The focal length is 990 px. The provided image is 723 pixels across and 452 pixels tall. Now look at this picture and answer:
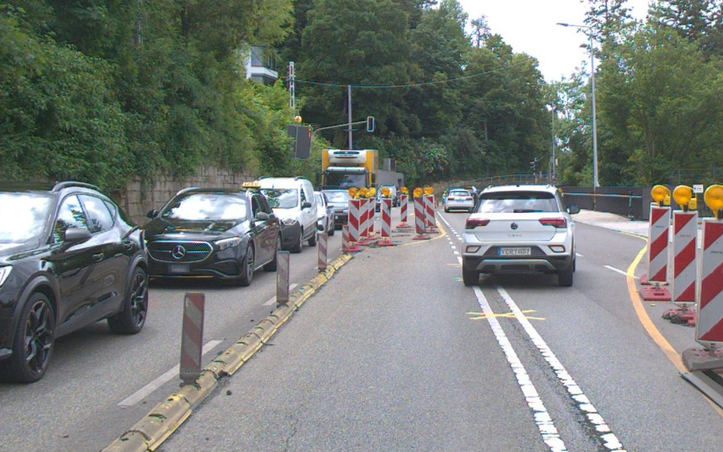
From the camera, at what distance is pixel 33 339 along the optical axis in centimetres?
795

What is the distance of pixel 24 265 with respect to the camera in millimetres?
7939

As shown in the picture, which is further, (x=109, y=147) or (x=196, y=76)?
(x=196, y=76)

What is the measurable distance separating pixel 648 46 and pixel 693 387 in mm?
39848

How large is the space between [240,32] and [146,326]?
23.5 meters

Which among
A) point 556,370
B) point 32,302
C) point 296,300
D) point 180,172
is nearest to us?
point 32,302

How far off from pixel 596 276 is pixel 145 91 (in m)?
13.4

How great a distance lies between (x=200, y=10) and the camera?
1266 inches

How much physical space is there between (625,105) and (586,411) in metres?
39.3

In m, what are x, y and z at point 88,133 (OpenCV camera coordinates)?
(-5.43, -1.79, 20.33)

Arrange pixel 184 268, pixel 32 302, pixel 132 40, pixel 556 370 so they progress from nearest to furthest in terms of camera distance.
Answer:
pixel 32 302 < pixel 556 370 < pixel 184 268 < pixel 132 40

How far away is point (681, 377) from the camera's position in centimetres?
812

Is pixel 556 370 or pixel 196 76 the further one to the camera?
pixel 196 76

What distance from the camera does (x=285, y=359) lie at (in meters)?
9.18

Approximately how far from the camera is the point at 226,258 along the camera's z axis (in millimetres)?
15577

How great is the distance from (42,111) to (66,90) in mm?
1278

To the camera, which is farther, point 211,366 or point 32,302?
point 211,366

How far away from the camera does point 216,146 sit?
3150cm

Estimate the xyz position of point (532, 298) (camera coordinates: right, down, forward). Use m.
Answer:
(2.41, 0.99, 13.86)

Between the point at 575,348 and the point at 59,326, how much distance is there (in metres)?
4.68

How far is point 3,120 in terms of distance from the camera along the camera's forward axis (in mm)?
16788

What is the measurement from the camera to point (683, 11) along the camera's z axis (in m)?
63.2

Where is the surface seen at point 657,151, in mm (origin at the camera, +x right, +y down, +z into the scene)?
(13854, -3291, 45194)
